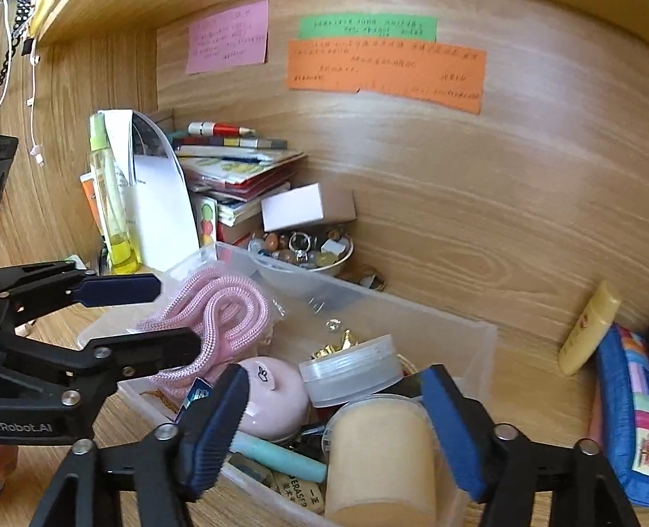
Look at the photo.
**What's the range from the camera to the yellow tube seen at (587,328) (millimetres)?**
209

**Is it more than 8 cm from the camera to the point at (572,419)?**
yes

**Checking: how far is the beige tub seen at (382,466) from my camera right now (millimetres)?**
111

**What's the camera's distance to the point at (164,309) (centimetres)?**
20.2

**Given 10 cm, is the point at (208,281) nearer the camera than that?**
no

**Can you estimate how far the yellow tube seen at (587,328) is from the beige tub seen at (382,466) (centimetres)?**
24.7

